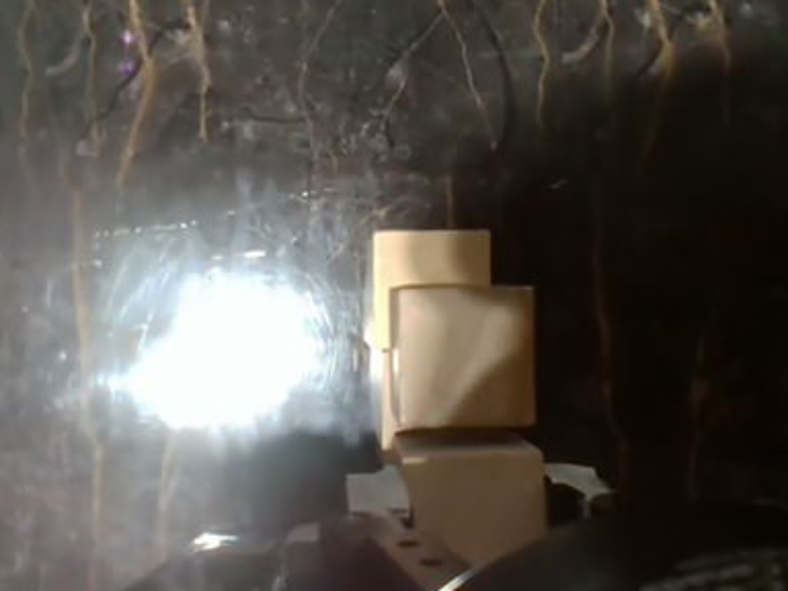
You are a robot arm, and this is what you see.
object width the small tan cube seen at column 464, row 329	0.030 m
the small tan cube seen at column 464, row 329 z-depth	0.202 m
